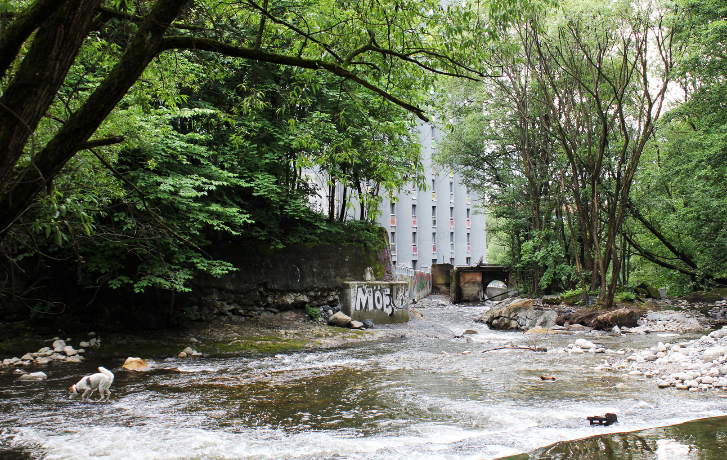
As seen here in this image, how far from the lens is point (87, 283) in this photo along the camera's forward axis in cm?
1294

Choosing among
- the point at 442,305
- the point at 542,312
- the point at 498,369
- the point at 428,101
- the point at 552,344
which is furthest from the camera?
the point at 442,305

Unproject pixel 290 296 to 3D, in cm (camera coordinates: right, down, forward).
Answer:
(-271, 249, 1808)

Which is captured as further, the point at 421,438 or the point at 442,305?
the point at 442,305

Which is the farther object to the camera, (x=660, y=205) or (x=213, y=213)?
(x=660, y=205)

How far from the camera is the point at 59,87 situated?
2963 mm

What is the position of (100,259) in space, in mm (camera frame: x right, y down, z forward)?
(-6849, 779, 12641)

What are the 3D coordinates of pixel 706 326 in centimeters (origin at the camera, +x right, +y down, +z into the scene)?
(1179, 331, 1666)

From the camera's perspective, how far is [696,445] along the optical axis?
4902 millimetres

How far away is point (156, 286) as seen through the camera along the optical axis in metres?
13.6

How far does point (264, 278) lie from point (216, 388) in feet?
29.5

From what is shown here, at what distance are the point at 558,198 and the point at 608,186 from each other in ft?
18.1

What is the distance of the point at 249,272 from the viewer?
17.5m

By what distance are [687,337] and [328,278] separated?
1193 centimetres

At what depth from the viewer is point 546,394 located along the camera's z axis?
304 inches

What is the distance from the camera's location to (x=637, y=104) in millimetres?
22875

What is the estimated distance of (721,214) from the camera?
1759 centimetres

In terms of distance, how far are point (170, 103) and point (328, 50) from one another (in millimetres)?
2572

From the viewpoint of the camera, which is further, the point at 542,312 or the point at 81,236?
the point at 542,312

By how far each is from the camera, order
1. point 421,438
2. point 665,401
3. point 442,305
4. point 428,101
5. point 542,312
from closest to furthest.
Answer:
1. point 421,438
2. point 665,401
3. point 428,101
4. point 542,312
5. point 442,305

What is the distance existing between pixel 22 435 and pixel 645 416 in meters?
7.86

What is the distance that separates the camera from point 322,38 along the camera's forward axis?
5.11 meters

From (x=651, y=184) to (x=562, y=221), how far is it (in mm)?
6307
